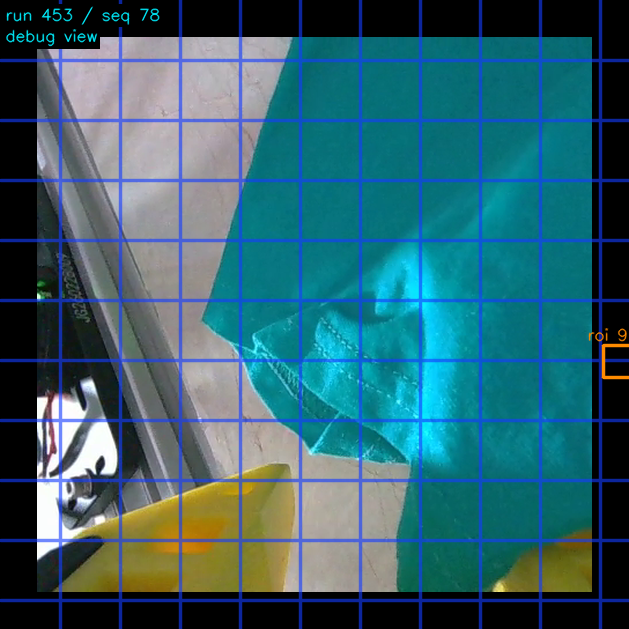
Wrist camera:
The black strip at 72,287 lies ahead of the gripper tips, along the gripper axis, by 14.3 cm.
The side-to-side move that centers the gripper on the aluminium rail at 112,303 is 12.4 cm to the left.
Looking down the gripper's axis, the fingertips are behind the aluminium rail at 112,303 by 12.4 cm.
